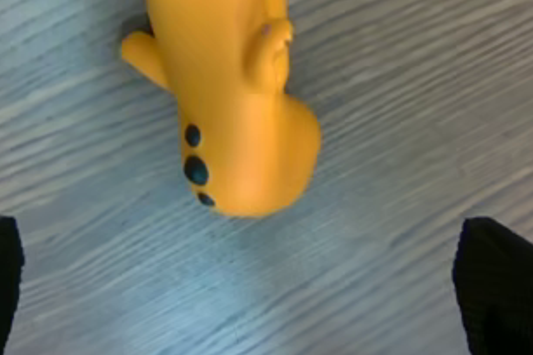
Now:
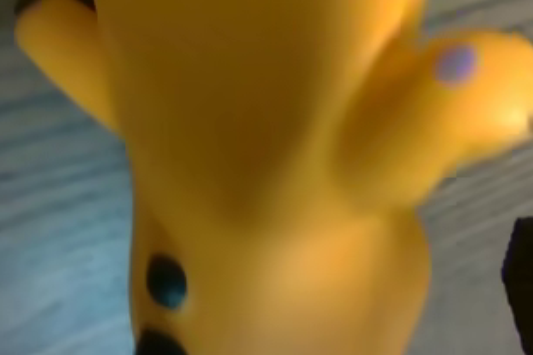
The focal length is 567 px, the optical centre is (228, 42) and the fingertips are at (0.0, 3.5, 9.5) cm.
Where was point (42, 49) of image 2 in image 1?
[132, 57]
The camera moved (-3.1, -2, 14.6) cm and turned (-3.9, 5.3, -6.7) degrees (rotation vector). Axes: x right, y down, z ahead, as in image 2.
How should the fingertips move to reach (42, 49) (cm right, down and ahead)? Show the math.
In image 1: (132, 57)
Lens distortion: small
Corrected for the turn = (132, 57) rotated by (3.9, -5.3, 6.7) degrees = (78, 4)
Disparity in y = 4 - 49 = -45 px
Pixels from centre = 4 - 42 = -38 px
Depth = (focal length × move down - pixels from centre × move ahead) / disparity = (567 × (-2) - (-38) × 14.6) / (-45) = (-1134 - (-554.8)) / (-45) = -579.2 / (-45) = 12.9 cm
Right of the camera = (x - centre x) × depth / focal length = (42 - 228) × 12.9 / 567 = -4.2 cm
Down from the camera = (y - centre y) × depth / focal length = (49 - 42) × 12.9 / 567 = 0.2 cm
From the fingertips = (right, down, depth) - fingertips = (-4.2, 0.2, 12.9) - (0.0, 3.5, 9.5) = (-4.2, -3.3, 3.4) cm
Between the fingers? no
